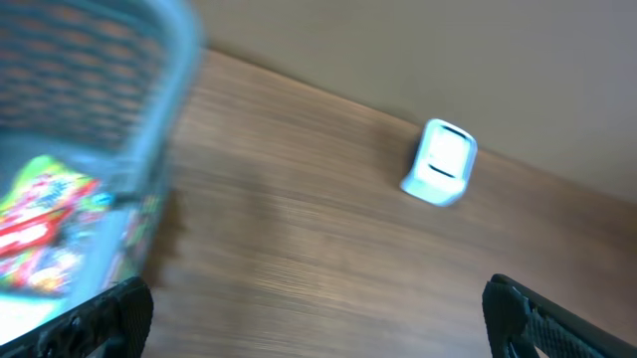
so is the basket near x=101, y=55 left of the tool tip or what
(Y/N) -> Y
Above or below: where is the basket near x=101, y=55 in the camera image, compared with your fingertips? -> Above.
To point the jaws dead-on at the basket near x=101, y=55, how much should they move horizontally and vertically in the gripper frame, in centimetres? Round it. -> 20 centimetres left / 5 centimetres up.
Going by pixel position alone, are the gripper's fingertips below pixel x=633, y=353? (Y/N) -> N.
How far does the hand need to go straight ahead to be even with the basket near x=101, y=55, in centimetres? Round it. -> Roughly 24 centimetres.
